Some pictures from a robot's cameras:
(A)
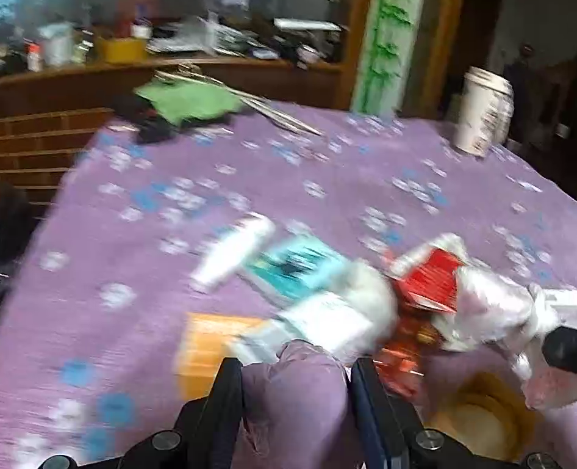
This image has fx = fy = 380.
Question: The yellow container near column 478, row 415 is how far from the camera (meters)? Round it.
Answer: 0.21 m

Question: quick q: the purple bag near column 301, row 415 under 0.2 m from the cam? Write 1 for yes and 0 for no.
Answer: 1

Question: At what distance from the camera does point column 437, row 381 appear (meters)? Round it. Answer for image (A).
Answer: 0.25 m

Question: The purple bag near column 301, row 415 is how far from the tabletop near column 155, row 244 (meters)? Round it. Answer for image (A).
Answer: 0.28 m

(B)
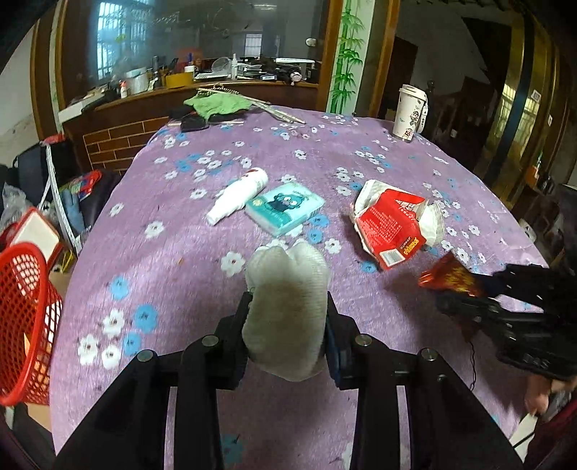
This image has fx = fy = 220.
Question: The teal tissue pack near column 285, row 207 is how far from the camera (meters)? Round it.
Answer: 0.23 m

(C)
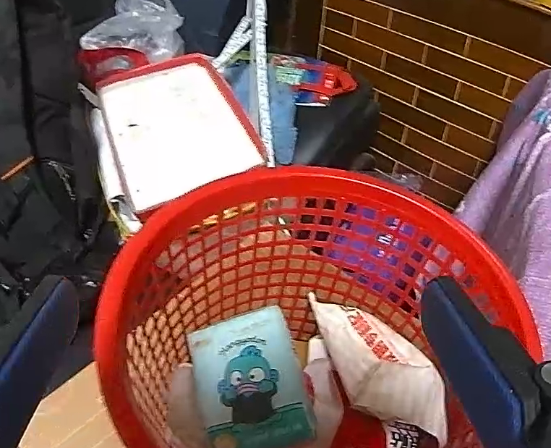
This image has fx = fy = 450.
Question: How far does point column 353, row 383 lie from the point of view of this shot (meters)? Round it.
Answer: 0.23 m

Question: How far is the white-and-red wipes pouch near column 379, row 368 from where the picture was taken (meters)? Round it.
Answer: 0.22 m

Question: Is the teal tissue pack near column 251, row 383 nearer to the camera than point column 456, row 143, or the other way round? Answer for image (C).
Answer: the teal tissue pack near column 251, row 383

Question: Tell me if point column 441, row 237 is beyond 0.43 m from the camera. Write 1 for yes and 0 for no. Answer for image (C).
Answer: 0

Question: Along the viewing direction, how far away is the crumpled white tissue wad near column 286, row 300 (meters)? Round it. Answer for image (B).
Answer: 0.09 m

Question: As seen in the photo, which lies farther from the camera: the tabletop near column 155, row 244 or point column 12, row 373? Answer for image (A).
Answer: the tabletop near column 155, row 244

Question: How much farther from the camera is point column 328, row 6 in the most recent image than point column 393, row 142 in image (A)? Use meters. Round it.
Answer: 0.34 m

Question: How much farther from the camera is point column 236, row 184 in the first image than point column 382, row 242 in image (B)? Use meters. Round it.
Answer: 0.23 m

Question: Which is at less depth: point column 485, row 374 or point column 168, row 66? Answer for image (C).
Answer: point column 485, row 374

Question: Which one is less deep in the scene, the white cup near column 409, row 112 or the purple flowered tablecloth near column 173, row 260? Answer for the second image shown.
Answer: the purple flowered tablecloth

